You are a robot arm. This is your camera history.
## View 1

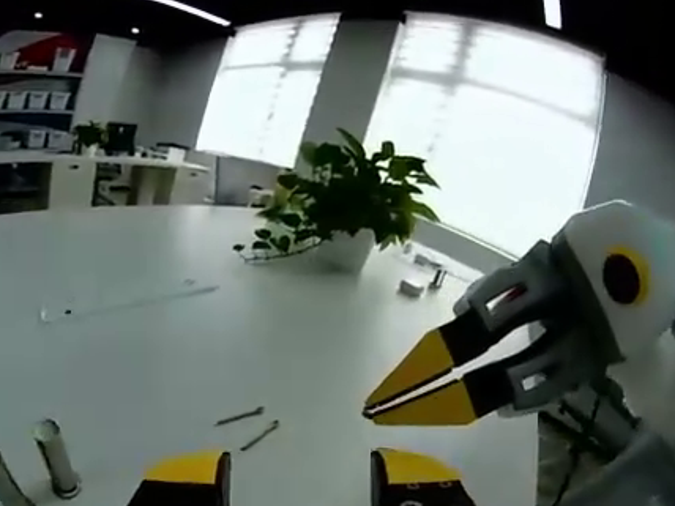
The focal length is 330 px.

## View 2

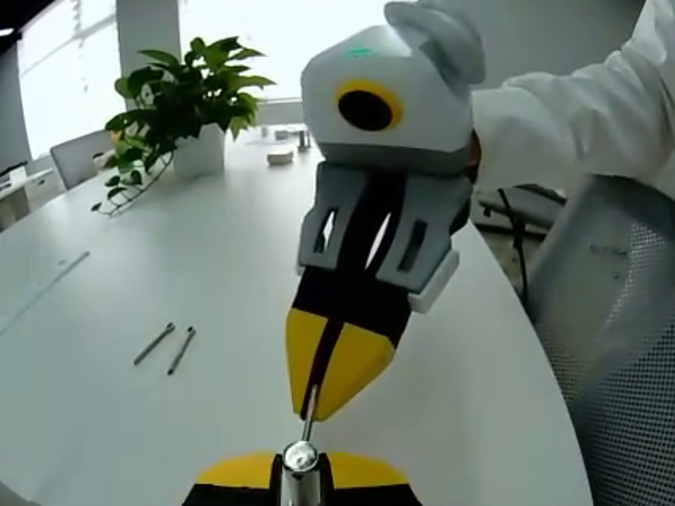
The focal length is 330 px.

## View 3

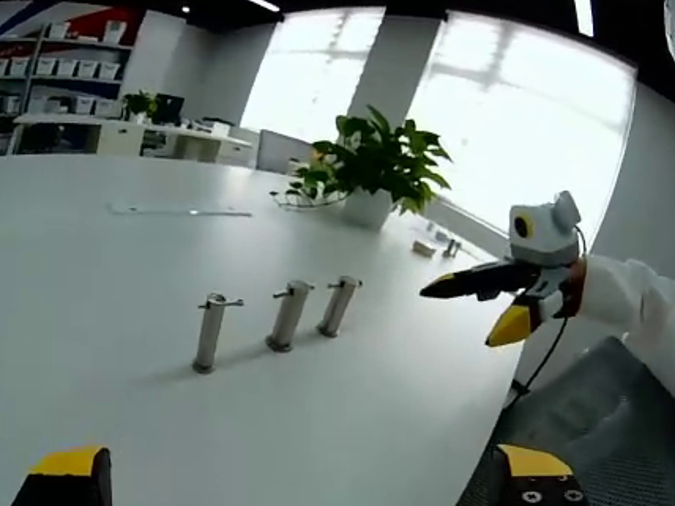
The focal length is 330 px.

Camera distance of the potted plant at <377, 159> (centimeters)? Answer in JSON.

{"value_cm": 91.9}

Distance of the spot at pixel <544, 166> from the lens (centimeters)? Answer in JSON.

{"value_cm": 206.2}

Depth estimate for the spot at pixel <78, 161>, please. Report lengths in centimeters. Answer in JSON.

{"value_cm": 68.2}

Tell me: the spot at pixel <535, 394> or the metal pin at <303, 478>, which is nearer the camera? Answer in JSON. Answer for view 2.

{"value": "metal pin at <303, 478>"}

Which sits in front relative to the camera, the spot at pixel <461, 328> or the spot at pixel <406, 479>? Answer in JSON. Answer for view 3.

{"value": "spot at pixel <406, 479>"}

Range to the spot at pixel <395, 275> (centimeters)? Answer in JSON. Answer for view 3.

{"value_cm": 65.9}

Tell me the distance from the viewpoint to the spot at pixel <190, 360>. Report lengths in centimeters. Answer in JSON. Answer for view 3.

{"value_cm": 23.1}

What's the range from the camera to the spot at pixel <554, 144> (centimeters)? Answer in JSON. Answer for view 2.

{"value_cm": 19.7}

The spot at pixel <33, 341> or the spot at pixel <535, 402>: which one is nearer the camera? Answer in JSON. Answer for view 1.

{"value": "spot at pixel <535, 402>"}

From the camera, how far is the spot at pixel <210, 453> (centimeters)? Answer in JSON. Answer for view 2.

{"value_cm": 15.8}

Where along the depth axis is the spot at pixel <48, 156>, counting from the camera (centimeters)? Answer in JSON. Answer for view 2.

{"value_cm": 256.4}

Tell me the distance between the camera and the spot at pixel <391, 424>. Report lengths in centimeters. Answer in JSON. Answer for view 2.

{"value_cm": 18.2}

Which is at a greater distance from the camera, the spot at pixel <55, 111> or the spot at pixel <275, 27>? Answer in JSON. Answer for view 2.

{"value": "spot at pixel <55, 111>"}

